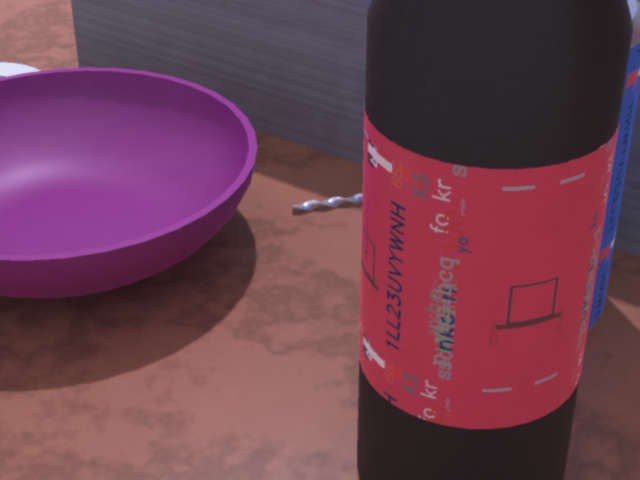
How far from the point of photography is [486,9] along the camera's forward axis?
0.797 ft

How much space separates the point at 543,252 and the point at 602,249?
11.0 cm

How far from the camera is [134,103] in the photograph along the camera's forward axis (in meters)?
0.484

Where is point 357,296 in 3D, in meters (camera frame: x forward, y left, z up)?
(0.415, -0.013, -0.020)

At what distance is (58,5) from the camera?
64.0 cm

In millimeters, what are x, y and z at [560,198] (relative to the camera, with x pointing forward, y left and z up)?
(265, -54, 9)

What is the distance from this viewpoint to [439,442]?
0.303 m

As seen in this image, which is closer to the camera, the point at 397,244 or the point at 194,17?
the point at 397,244

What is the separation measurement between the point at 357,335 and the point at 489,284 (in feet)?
0.415

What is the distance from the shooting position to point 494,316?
279 millimetres

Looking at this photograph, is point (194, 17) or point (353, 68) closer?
point (353, 68)

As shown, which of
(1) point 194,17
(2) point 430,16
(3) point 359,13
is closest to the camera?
(2) point 430,16

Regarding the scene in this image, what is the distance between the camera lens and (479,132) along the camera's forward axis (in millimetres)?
254

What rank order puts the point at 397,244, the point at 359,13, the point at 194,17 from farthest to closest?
the point at 194,17
the point at 359,13
the point at 397,244

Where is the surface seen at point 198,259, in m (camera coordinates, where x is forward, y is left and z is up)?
(0.434, 0.044, -0.007)

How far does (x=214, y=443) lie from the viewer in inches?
13.86

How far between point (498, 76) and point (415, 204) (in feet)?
0.127

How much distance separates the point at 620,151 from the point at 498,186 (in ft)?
0.364

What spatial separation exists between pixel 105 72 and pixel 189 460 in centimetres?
19.6

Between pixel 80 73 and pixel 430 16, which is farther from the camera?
pixel 80 73

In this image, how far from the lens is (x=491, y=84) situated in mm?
247

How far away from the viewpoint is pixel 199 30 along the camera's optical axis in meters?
0.512

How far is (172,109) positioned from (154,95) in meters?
0.010
